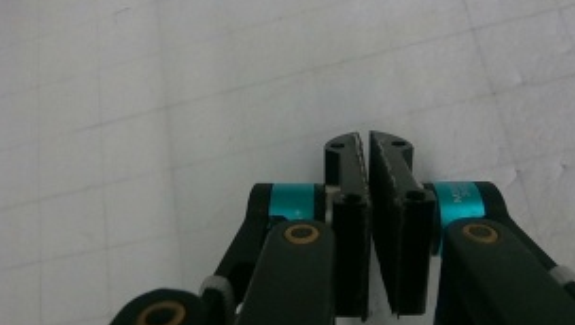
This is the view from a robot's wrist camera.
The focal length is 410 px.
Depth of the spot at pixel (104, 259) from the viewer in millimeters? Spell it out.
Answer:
one hundred twenty-nine millimetres
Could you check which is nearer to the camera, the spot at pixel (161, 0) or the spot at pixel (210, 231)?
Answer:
the spot at pixel (210, 231)
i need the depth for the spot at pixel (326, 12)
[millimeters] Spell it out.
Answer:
one hundred twenty-seven millimetres
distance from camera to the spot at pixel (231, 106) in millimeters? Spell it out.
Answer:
one hundred twenty-eight millimetres
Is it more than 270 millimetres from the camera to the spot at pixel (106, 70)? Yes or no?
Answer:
no
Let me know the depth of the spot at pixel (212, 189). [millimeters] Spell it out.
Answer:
one hundred twenty-four millimetres
